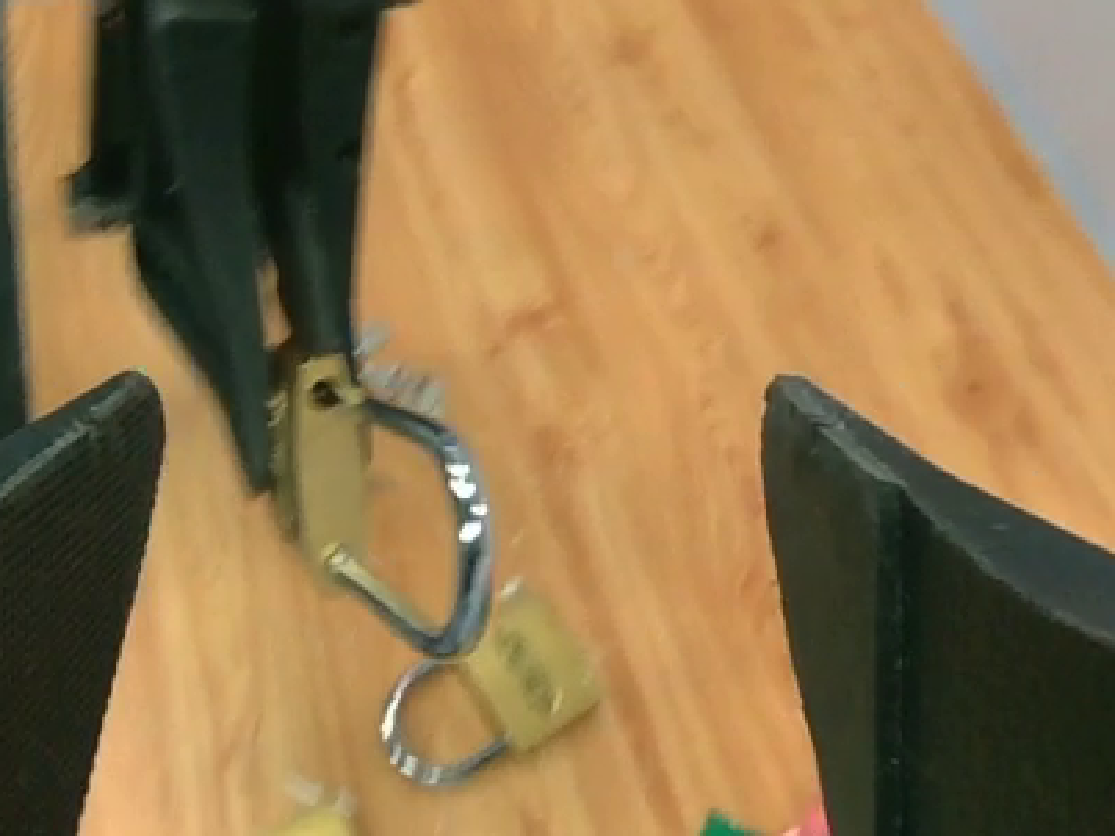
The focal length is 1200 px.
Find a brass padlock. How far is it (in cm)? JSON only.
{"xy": [527, 671], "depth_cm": 57.1}
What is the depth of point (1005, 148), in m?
0.866
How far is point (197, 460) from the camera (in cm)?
62.7
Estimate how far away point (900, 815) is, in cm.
9.6
